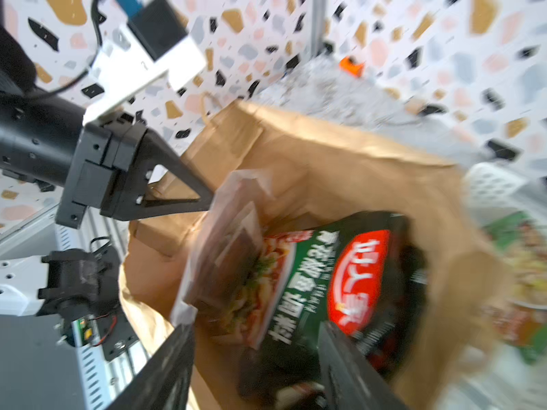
Question: How far apart, point to point, are the spot at (150, 214) and the spot at (127, 45) (mm)?
Answer: Around 109 millimetres

Question: Which is the more faraway one, the spot at (127, 45) or the spot at (427, 22)?
Answer: The spot at (427, 22)

Question: what depth is the spot at (135, 128) at
Measure in mm.
Answer: Around 156 millimetres

Question: What is the distance between the camera and the spot at (459, 69) (mm)?
Answer: Around 478 millimetres

Question: how far away is the spot at (135, 128) from the spot at (63, 216)
Measure in mm.
Answer: Around 70 millimetres

